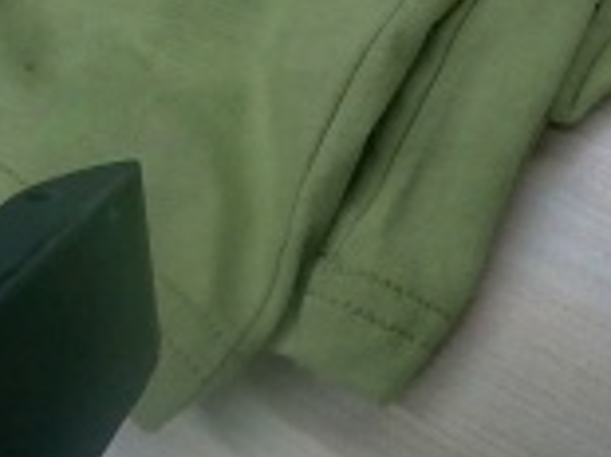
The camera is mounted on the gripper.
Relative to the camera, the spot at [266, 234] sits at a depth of 15.9 cm.
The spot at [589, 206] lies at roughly 16.3 cm from the camera.
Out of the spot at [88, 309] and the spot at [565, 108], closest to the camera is the spot at [88, 309].
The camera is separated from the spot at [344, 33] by 15.7 cm.
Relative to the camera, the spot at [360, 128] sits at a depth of 14.9 cm.
